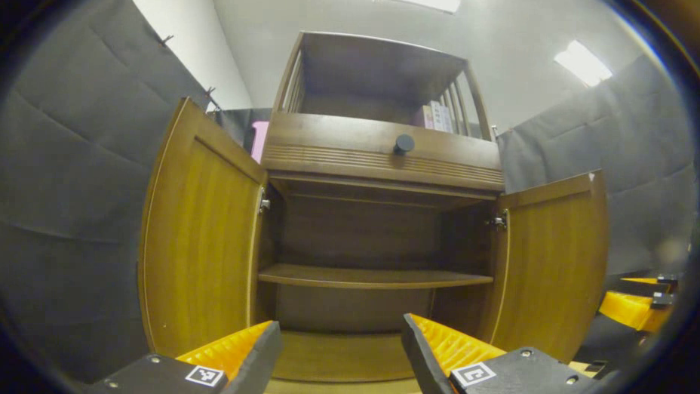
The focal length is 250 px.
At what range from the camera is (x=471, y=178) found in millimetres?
222

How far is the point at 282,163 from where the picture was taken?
0.669ft

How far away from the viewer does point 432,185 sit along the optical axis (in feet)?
0.718

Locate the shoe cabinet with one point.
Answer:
(381, 158)

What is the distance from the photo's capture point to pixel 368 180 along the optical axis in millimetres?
213

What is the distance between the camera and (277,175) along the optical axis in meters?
0.206

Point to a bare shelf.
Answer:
(373, 275)

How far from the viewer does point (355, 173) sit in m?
0.209

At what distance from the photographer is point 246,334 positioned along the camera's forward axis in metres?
0.104
